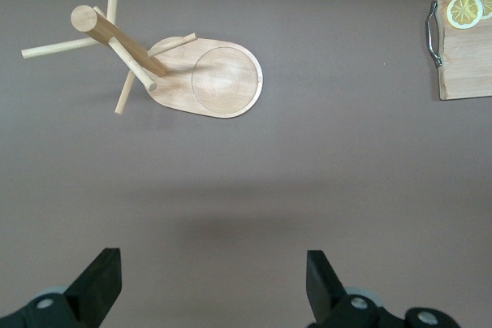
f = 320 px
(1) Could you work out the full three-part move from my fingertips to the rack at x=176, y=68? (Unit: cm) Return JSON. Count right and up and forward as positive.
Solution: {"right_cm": -9.5, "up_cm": 14.8, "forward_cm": 41.2}
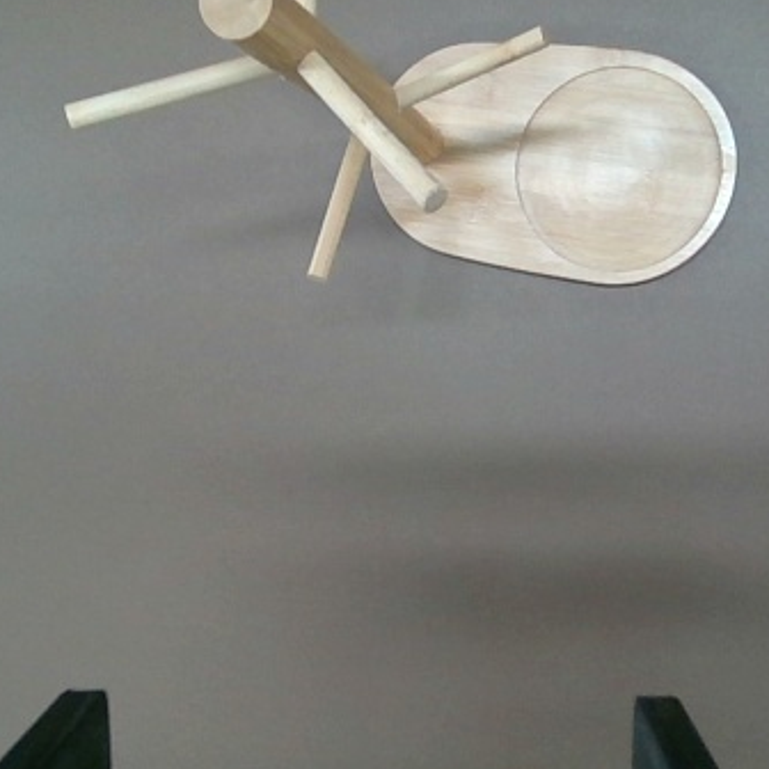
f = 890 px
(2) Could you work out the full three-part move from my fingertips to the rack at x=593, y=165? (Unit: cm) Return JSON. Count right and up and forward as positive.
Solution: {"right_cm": 10.6, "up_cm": 15.4, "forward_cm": 37.3}
